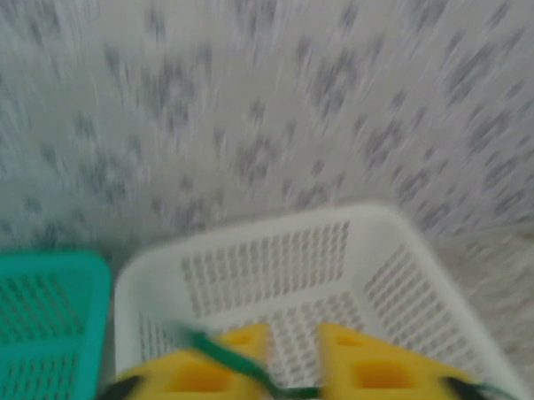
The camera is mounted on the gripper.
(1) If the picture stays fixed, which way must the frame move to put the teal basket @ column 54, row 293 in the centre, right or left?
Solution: left
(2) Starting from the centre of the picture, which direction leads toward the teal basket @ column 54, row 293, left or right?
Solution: left
